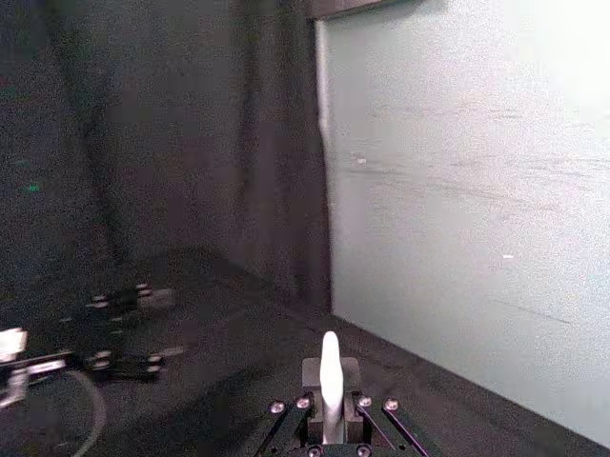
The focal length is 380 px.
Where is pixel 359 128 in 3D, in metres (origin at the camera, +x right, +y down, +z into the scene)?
(0.116, -0.212, 0.786)

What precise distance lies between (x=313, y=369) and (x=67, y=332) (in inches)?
11.45

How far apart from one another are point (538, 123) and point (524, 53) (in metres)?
0.104

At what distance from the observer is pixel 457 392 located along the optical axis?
428 mm

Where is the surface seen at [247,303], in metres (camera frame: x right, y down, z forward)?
(-0.092, 0.120, 0.604)

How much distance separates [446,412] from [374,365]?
9.9cm

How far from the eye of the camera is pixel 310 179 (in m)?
0.860

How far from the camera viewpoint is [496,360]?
0.728 meters

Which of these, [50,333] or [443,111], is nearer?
[50,333]

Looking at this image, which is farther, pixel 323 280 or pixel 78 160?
pixel 323 280

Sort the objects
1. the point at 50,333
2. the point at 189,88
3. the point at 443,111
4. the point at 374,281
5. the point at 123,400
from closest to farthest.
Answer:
1. the point at 50,333
2. the point at 123,400
3. the point at 443,111
4. the point at 189,88
5. the point at 374,281

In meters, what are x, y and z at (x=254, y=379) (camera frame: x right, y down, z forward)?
(-0.063, 0.191, 0.475)

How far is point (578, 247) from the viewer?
573 mm

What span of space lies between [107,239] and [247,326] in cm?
36.5

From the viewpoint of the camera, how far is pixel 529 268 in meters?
0.632

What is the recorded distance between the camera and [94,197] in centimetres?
69.2

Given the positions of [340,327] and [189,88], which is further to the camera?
[189,88]

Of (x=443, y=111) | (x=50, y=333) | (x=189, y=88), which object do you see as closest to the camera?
(x=50, y=333)

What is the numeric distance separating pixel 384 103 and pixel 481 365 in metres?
0.559

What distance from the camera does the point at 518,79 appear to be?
562 mm

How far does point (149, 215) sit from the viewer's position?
0.762m

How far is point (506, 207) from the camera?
0.630 metres
